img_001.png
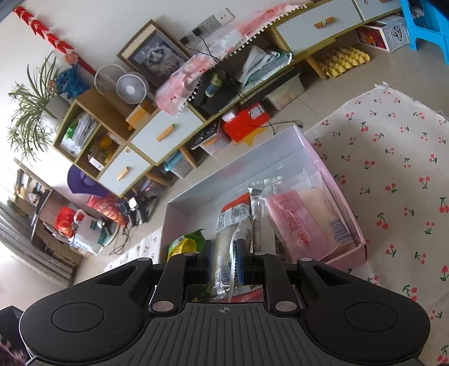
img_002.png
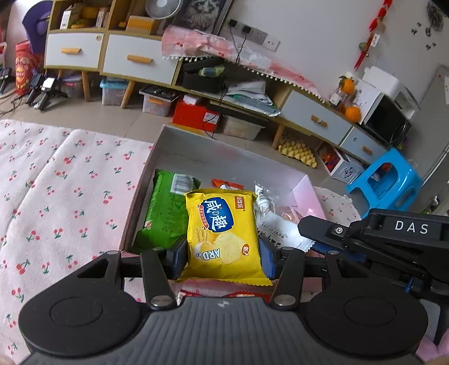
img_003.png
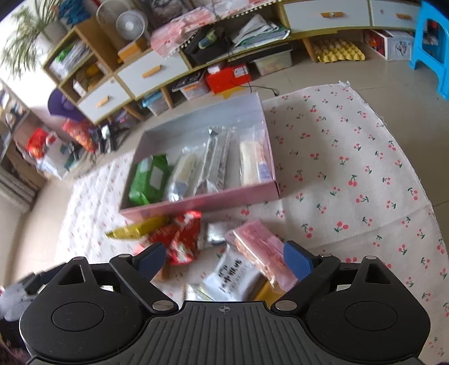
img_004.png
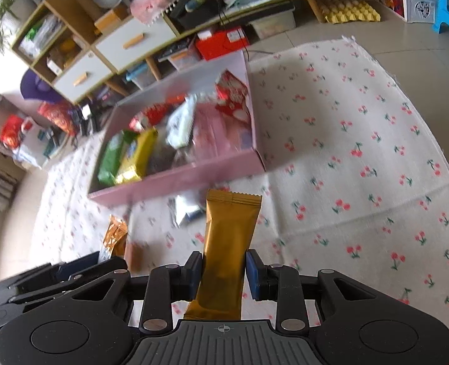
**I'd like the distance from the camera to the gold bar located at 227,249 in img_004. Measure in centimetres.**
12.3

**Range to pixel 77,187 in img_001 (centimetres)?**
118.0

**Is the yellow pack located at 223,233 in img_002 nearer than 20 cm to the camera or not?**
yep

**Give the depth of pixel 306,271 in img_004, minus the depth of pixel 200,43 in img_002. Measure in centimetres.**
-55.4

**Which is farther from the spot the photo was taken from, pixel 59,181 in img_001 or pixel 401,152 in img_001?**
pixel 59,181 in img_001

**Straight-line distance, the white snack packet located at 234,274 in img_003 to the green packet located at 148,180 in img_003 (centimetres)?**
19.8

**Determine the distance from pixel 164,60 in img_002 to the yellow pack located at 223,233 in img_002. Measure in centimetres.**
90.8

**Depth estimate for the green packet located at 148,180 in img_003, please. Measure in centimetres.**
32.0

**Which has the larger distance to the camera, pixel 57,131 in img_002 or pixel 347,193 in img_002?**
pixel 347,193 in img_002

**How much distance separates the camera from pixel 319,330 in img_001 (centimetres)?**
4.4

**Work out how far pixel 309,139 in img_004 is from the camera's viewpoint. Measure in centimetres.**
24.7

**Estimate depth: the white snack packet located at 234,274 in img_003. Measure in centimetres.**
22.4

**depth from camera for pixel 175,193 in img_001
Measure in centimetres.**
121.3

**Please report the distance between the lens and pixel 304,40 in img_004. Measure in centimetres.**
83.3

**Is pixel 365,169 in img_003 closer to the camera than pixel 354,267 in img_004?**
nope

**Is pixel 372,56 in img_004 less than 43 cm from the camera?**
yep

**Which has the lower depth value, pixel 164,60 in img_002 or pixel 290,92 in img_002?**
pixel 164,60 in img_002

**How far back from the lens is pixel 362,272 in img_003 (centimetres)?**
6.8

